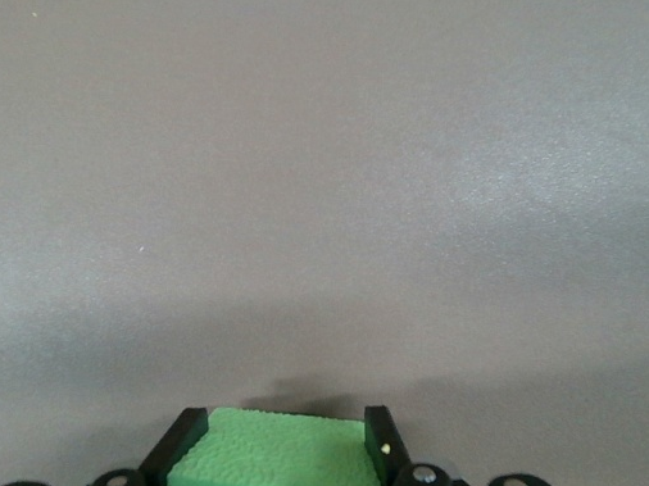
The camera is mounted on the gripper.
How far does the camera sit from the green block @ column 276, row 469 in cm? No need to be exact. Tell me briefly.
Estimated at 13 cm.
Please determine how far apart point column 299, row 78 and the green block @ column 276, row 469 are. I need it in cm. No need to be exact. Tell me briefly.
About 14 cm apart.
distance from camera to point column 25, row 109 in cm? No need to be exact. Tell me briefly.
Estimated at 20 cm.
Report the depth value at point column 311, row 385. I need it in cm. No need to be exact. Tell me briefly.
Looks like 19 cm.
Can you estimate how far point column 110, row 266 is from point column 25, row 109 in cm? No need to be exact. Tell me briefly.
Roughly 7 cm.
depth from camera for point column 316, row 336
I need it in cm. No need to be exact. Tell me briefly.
It's about 19 cm away.
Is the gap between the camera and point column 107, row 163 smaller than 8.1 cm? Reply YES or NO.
NO
